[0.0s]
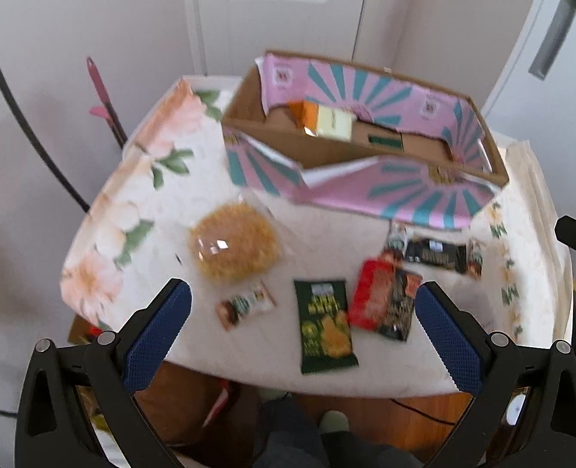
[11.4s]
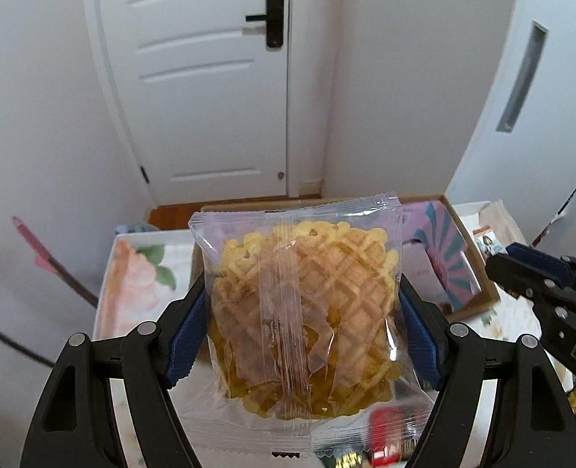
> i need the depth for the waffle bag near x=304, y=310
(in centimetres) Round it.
The depth is 9 cm.
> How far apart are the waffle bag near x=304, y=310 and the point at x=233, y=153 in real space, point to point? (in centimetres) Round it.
Just about 121 cm.
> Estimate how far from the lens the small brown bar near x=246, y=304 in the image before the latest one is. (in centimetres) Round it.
Around 25 cm.
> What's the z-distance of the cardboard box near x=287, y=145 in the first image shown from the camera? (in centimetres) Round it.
Roughly 24 cm from the viewpoint.
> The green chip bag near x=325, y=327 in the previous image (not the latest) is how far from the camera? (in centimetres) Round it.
The depth is 24 cm.
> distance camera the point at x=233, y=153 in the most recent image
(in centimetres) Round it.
120 cm from the camera.
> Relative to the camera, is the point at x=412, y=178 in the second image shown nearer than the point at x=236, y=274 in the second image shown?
nope
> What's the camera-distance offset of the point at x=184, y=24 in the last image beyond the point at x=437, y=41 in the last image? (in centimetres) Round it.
Around 38 cm, I think.
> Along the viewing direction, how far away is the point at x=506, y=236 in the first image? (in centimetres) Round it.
Somewhere near 29 cm.
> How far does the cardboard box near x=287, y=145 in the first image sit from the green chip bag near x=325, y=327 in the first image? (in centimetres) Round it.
Around 17 cm, point to point.
